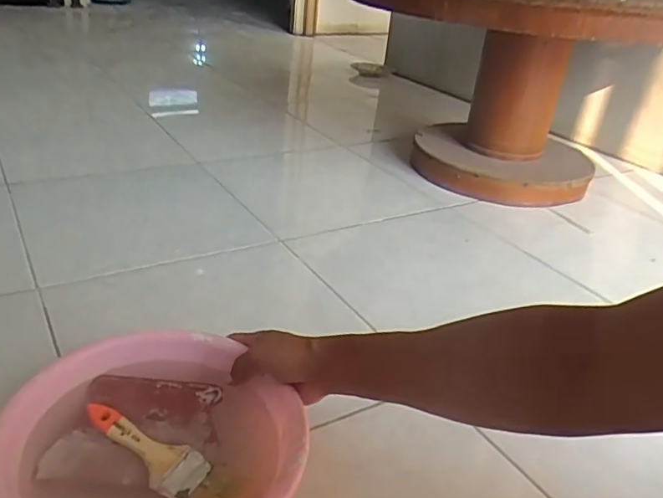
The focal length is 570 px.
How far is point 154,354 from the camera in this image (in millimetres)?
610

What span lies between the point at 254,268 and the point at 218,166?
1.570ft

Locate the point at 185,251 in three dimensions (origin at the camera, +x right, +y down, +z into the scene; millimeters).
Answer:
(-257, 5, 975)

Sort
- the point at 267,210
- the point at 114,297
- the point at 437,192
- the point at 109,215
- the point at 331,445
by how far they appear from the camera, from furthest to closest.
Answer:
the point at 437,192 > the point at 267,210 > the point at 109,215 > the point at 114,297 > the point at 331,445

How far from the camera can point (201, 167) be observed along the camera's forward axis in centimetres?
128.9

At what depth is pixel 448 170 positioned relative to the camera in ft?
4.115

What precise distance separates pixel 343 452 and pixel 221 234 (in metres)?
0.528

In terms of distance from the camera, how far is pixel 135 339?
1.999 ft

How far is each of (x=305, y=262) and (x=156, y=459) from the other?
0.500 meters

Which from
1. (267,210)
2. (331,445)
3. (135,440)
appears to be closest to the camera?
(135,440)

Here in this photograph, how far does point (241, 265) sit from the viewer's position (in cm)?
92.0

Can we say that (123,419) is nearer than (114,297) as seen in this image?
Yes

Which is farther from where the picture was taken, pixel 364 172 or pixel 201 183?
pixel 364 172

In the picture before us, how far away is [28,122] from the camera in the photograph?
1361 millimetres

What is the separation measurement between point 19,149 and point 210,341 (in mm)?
915

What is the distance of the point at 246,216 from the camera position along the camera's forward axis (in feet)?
3.601

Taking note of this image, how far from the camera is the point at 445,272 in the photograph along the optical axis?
3.230ft

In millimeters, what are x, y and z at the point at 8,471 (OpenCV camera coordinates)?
(-269, 185, 456)

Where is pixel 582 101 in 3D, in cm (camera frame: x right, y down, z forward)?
(68.1, -40.2, 159.5)

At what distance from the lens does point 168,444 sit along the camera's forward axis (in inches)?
20.85

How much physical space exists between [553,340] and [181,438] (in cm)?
35.3

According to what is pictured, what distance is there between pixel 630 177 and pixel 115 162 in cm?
125.6

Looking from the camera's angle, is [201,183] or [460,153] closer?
[201,183]
